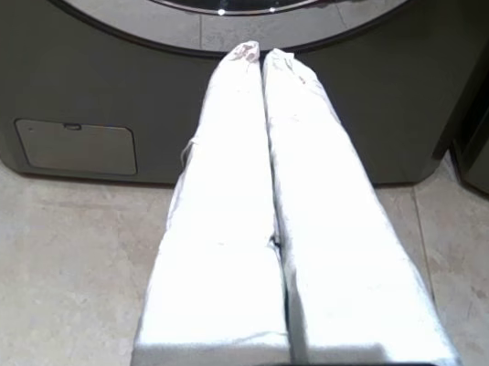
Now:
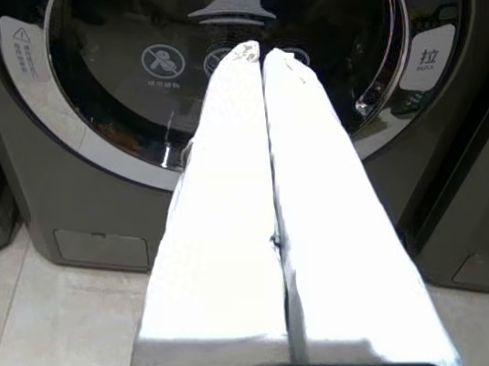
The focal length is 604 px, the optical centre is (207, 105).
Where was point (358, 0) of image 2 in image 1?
out of view
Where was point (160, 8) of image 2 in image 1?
out of view
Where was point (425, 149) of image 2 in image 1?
out of view
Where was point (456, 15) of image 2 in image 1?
out of view
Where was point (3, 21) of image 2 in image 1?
out of view
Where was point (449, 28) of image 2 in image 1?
out of view
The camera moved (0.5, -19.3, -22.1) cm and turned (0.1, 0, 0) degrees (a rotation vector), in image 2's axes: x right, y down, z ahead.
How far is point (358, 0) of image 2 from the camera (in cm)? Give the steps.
In image 1: out of view, so can't triangulate
Estimated depth ~ 65.1 cm
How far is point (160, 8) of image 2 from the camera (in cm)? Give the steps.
In image 1: out of view, so can't triangulate
Estimated depth ~ 66.8 cm
